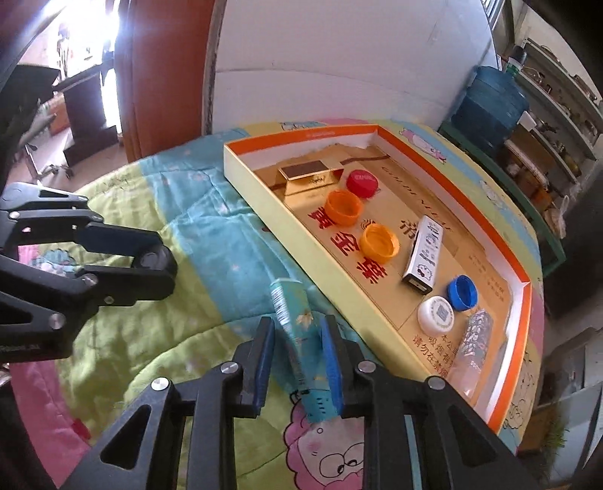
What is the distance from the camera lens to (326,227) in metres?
0.178

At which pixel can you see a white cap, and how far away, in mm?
[437,315], 142 mm

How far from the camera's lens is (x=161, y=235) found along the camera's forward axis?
0.143m

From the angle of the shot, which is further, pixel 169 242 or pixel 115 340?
pixel 169 242

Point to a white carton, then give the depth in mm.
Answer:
[426, 256], 168 mm

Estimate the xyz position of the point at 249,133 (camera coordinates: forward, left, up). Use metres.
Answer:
(0.237, 0.059, 0.154)

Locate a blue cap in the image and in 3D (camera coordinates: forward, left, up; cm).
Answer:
(462,292), at (16.6, -14.3, -2.6)

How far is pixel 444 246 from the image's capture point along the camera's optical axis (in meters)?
0.198

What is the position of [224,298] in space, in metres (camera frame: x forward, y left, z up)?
(0.132, 0.044, -0.021)

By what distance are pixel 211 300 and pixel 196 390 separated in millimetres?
66

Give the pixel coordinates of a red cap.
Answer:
(362, 183)

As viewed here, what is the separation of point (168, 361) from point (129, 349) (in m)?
0.027

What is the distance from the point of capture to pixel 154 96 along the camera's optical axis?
14.9 centimetres

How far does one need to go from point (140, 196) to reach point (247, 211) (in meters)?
0.097

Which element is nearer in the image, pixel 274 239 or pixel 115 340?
pixel 115 340

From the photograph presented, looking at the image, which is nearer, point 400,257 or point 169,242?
point 169,242

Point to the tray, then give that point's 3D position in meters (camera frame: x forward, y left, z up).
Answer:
(320,256), at (0.128, -0.012, 0.004)

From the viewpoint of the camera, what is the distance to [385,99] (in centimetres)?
37.5

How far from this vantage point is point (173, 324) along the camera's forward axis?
0.381ft

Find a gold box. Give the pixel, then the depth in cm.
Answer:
[309,175], 18.1 cm

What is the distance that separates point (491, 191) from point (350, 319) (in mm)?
545

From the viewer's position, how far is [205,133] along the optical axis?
0.225 m

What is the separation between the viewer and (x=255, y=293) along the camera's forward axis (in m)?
0.138
